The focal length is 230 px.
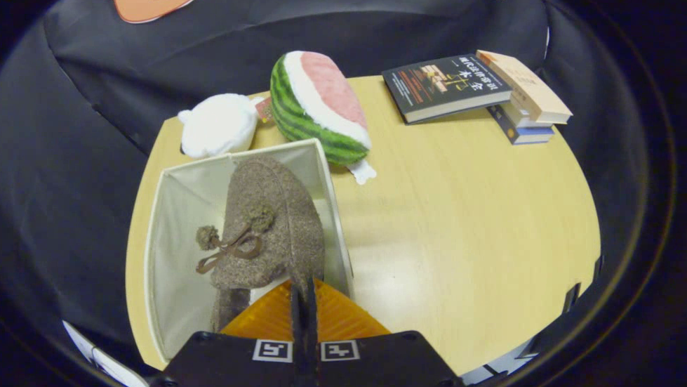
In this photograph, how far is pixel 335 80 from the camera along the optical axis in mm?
329

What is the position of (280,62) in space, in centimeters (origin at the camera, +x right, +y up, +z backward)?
(-10.3, 26.2, -32.2)

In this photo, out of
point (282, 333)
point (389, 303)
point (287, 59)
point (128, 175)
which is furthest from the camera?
point (128, 175)

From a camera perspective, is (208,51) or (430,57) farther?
(430,57)

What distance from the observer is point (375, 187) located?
1.228ft

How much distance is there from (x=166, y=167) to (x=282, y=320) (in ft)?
1.711

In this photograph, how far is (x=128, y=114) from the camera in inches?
17.88

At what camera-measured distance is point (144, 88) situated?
411 mm

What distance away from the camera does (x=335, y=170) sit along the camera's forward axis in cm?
39.3

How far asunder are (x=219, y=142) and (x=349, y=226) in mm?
255

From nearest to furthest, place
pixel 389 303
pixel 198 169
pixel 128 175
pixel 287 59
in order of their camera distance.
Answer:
1. pixel 198 169
2. pixel 389 303
3. pixel 287 59
4. pixel 128 175

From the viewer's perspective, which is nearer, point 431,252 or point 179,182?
point 179,182

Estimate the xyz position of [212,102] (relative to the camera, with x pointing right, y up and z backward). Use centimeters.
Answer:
(-23.2, 18.7, -32.6)

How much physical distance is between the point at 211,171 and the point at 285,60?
0.261m

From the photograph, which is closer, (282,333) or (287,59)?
(282,333)

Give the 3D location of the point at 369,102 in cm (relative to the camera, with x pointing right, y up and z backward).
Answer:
(6.5, 23.5, -47.5)

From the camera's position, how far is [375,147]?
1.355 feet

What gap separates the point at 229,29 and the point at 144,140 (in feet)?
1.929

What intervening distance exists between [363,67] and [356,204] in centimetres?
50.9

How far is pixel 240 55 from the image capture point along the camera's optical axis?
456 millimetres

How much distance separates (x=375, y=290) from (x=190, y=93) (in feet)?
2.454

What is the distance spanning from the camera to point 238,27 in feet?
1.225

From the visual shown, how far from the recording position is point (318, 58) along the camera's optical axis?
1.144ft
